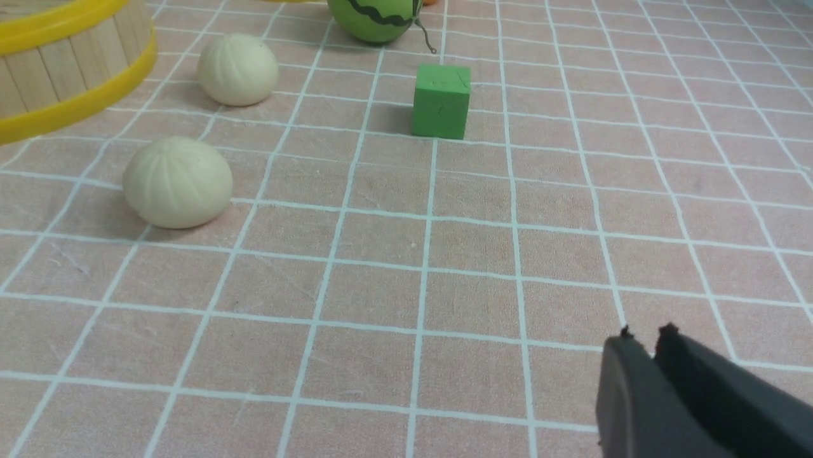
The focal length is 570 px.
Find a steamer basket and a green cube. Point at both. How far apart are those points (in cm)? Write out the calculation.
Steamer basket: pixel (77, 43), depth ≈ 35.0 cm
Green cube: pixel (444, 80), depth ≈ 37.1 cm
Gap across the image ≈ 22.5 cm
Depth gap = 37.1 − 35.0 = 2.1 cm
Straight-line distance = √(gap across the image² + depth gap²) = √(22.5² + 2.1²) = 22.6 cm
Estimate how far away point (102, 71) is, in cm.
37.3
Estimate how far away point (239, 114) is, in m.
0.389
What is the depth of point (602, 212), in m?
0.337
